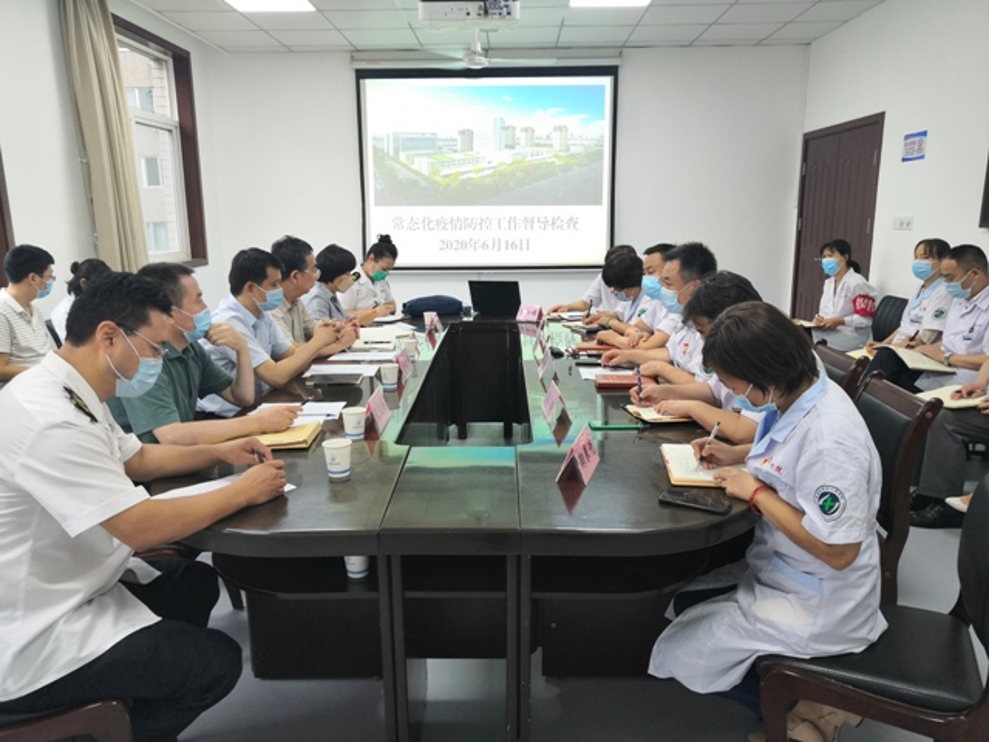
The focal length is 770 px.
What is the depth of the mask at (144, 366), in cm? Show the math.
Edge pixels: (121, 328), (121, 397)
Real size ≈ 14.6 cm
Size in the image = 397 − 328 = 69 px
Depth = focal length × real size / size in the image = 770 × 14.6 / 69 = 162.9 cm
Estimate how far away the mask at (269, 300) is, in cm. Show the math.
Edge pixels: (256, 299), (283, 299)
Real size ≈ 10.6 cm
Size in the image = 283 − 256 = 27 px
Depth = focal length × real size / size in the image = 770 × 10.6 / 27 = 302.3 cm
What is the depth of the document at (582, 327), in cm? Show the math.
Edge pixels: (562, 323), (600, 329)
Real size ≈ 22.2 cm
Size in the image = √((600 − 562)² + (329 − 323)²) = 38 px
Depth = focal length × real size / size in the image = 770 × 22.2 / 38 = 449.8 cm
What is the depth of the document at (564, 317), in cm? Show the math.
Edge pixels: (546, 317), (583, 316)
Real size ≈ 23.3 cm
Size in the image = √((583 − 546)² + (317 − 316)²) = 37 px
Depth = focal length × real size / size in the image = 770 × 23.3 / 37 = 484.9 cm
